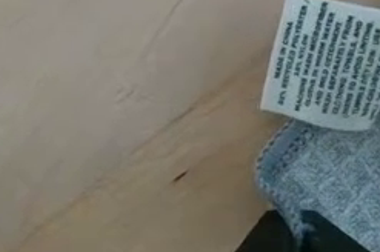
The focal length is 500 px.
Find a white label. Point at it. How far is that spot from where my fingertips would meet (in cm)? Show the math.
Where the fingertips would meet: pixel (284, 238), depth ≈ 11.0 cm
White label: pixel (345, 60), depth ≈ 9.8 cm
Forward = object depth - fingertip depth = 9.8 - 11.0 = -1.2 cm
Right of the fingertips ≈ 1.1 cm
Down from the fingertips ≈ -3.7 cm
Distance = sqrt(forward^2 + right^2 + down^2) = sqrt((-1.2)^2 + 1.1^2 + (-3.7)^2) = 4.0 cm
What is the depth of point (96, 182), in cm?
11.2
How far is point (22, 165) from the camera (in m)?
0.11
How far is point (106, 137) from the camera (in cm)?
11.1
